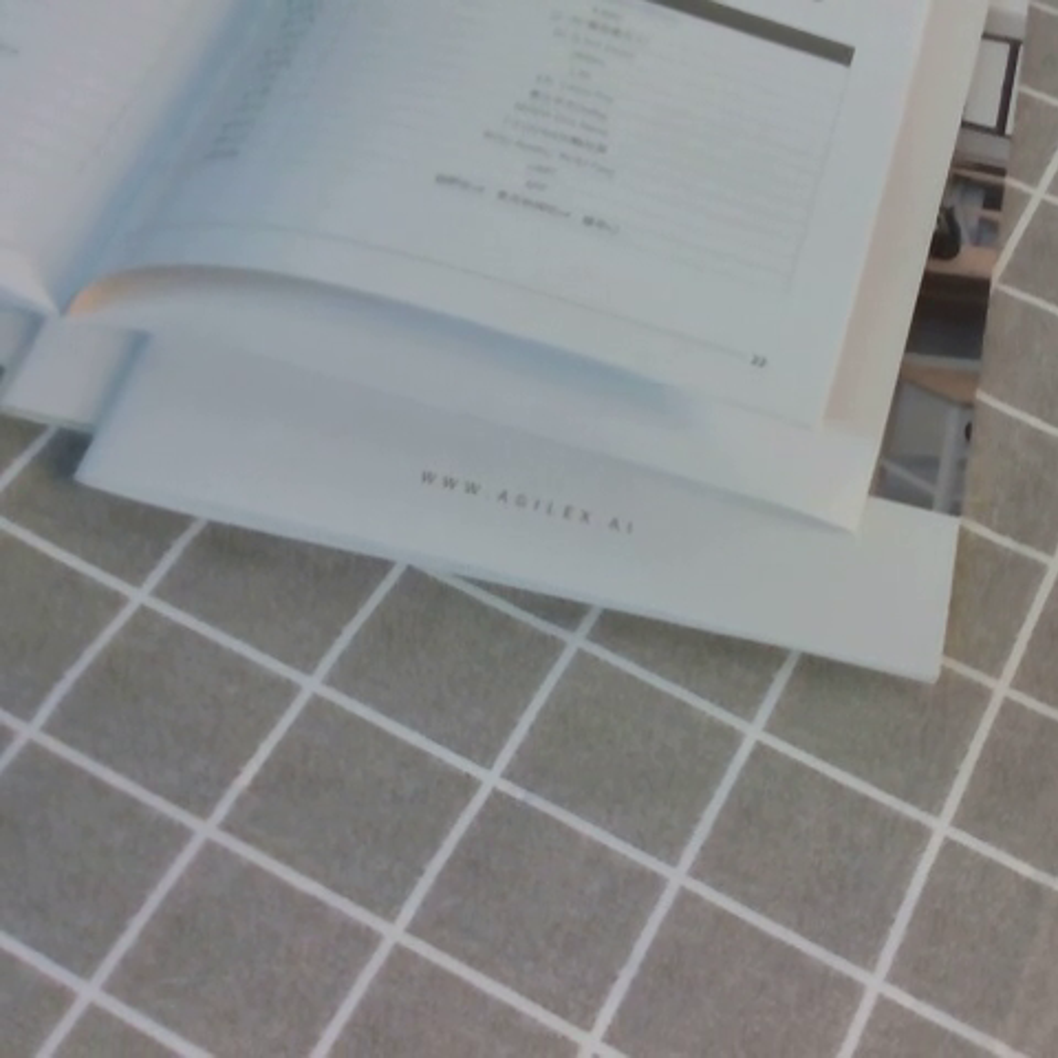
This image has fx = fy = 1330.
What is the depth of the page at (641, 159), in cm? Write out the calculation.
Actual size ≈ 16.5 cm
Edge pixels: (248, 68), (875, 213)
Apparent size = √((875 − 248)² + (213 − 68)²) = 644 px
Depth = focal length × actual size / apparent size = 1330 × 16.5 / 644 = 34.1 cm
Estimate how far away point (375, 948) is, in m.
0.29
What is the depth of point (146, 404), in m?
0.34
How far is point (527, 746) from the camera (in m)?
0.32
